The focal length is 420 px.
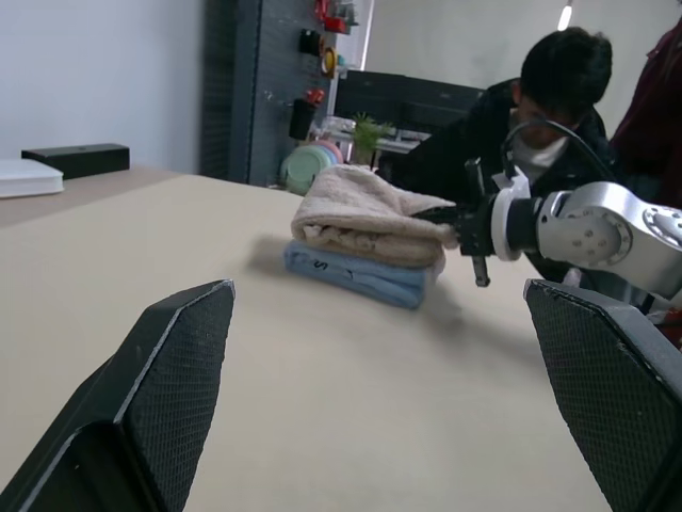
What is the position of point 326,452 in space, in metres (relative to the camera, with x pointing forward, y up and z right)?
(0.207, -0.097, -0.007)

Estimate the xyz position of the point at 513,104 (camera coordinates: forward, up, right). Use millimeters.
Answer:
(990, 368, 413)

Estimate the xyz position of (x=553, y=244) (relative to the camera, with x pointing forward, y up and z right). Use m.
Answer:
(0.336, 0.011, 0.173)

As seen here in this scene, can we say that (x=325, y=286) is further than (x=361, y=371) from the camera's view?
Yes

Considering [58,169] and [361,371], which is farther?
[58,169]

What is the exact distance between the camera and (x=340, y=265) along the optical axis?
0.413 meters

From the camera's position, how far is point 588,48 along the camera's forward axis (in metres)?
0.839

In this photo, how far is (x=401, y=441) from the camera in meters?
0.223

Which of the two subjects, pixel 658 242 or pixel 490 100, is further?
pixel 490 100

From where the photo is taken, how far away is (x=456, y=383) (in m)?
0.284

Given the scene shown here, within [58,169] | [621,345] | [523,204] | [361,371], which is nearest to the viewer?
[621,345]

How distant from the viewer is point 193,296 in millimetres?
84

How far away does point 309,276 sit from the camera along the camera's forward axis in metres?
0.418

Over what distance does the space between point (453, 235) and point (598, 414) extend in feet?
1.087

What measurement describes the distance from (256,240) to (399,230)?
0.179 metres

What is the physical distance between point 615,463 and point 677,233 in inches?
11.92

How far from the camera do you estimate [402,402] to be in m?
0.254

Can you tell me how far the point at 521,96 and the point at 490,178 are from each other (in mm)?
659

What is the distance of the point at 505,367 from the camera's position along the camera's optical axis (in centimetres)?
31.2

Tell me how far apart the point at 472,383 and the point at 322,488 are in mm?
142

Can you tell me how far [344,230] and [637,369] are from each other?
360mm

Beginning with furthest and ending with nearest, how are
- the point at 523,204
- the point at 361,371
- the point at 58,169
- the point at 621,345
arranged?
the point at 58,169
the point at 523,204
the point at 361,371
the point at 621,345

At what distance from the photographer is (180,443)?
0.231 feet
